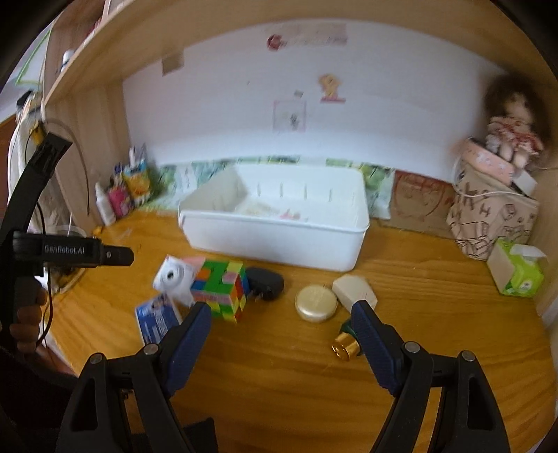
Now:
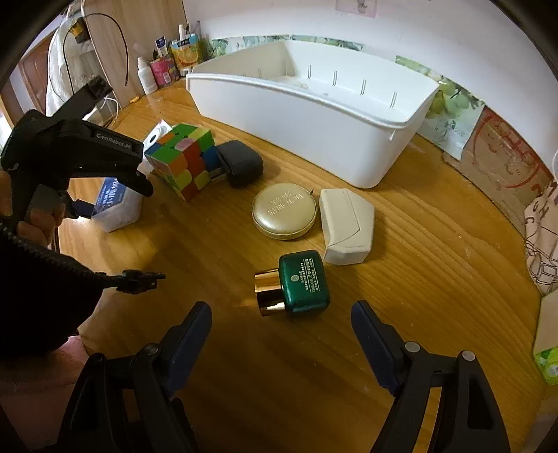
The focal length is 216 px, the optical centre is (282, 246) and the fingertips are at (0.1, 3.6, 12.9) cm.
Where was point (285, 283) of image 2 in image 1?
[355, 335]
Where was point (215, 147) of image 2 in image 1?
[245, 275]
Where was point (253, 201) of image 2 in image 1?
[296, 304]
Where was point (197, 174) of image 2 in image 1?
[240, 299]
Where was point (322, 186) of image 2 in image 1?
[327, 279]
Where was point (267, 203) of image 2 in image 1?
[308, 302]
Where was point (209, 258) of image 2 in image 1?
[287, 352]
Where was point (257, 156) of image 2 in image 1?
[276, 274]
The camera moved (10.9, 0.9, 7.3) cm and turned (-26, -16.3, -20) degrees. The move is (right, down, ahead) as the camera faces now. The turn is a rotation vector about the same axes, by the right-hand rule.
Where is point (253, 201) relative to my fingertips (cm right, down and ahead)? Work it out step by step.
Match in image 1: (296, 304)
Lens distortion: small
Corrected for the turn = (296, 304) rotated by (26, 16.3, 20) degrees = (355, 218)
Parallax in x = 355 - 253 = 102 px
Pixels from centre = 355 - 282 = 73 px
Depth = (focal length · move right - pixels from centre · move ahead) / parallax = (216 · 10.9 - 73 · 7.3) / 102 = (2354.4 - 532.9) / 102 = 1821.5 / 102 = 17.9 cm
Right of the camera = (x - centre x) · depth / focal length = (253 - 282) · 17.9 / 216 = -2.4 cm
Down from the camera = (y - centre y) · depth / focal length = (201 - 246) · 17.9 / 216 = -3.7 cm
Offset = (right, down, depth) - fingertips = (-2.4, -3.7, 17.9) - (0.1, 3.6, 12.9) = (-2.5, -7.3, 5.0) cm
Between the fingers? no
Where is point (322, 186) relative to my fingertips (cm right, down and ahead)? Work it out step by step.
Match in image 1: (327, 279)
Lens distortion: small
Corrected for the turn = (327, 279) rotated by (26, 16.3, 20) degrees = (400, 206)
Parallax in x = 400 - 322 = 78 px
Pixels from centre = 400 - 282 = 118 px
Depth = (focal length · move right - pixels from centre · move ahead) / parallax = (216 · 10.9 - 118 · 7.3) / 78 = (2354.4 - 861.4) / 78 = 1493 / 78 = 19.1 cm
Right of the camera ≈ 3.7 cm
Down from the camera ≈ -5.5 cm
Offset = (right, down, depth) - fingertips = (3.7, -5.5, 19.1) - (0.1, 3.6, 12.9) = (3.6, -9.1, 6.2) cm
Between the fingers? no
